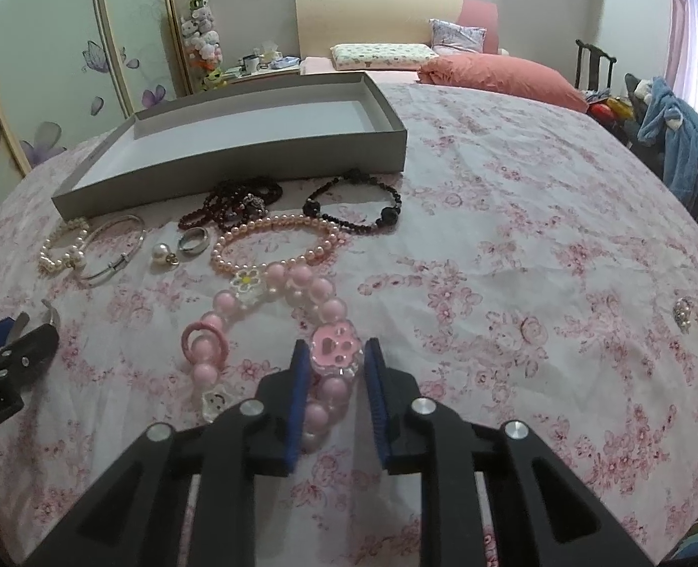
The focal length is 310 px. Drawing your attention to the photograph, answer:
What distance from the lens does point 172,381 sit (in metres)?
0.122

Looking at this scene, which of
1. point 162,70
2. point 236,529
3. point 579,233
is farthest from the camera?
point 162,70

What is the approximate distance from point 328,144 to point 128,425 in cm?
20.4

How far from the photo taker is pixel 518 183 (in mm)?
216

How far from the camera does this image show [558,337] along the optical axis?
0.425 ft

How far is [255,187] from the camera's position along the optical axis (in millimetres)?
207

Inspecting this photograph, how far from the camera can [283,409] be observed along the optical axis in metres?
0.076

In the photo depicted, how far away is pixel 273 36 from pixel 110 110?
125.5cm

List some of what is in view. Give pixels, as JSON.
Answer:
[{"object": "chunky pink bead bracelet", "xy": [284, 298]}]

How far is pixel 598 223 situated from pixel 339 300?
222 millimetres

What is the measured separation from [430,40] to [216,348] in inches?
94.45

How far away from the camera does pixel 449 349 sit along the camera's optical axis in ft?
0.430

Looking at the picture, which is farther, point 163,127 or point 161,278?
point 163,127

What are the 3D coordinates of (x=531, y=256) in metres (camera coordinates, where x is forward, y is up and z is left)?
(0.165, 0.016, -0.111)

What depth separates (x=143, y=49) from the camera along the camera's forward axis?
109.3 centimetres

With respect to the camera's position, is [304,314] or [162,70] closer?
[304,314]

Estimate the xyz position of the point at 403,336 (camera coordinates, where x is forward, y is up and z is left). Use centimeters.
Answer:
(13.7, -2.4, -2.5)

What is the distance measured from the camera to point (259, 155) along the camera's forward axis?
0.194 m
